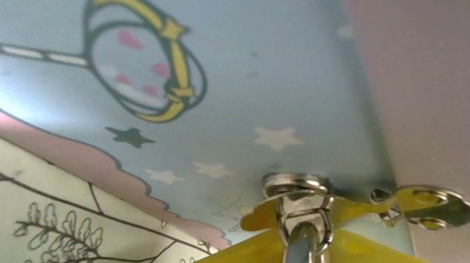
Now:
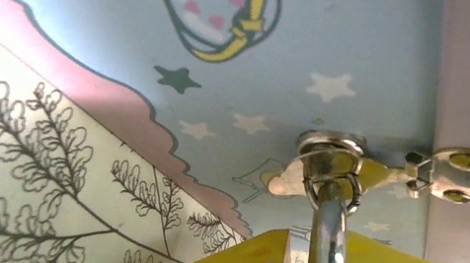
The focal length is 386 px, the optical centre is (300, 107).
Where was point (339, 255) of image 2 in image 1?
moved
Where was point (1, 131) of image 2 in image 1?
out of view
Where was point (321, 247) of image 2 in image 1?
moved
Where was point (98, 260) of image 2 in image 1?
out of view
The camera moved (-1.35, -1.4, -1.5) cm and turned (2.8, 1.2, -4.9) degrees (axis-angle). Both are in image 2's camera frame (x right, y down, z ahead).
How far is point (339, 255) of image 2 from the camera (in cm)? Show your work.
Same point in image 1: it moved, so can't triangulate
Depth ~ 6.4 cm
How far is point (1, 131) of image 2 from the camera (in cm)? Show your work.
Same point in image 1: out of view, so can't triangulate
Depth ~ 5.5 cm
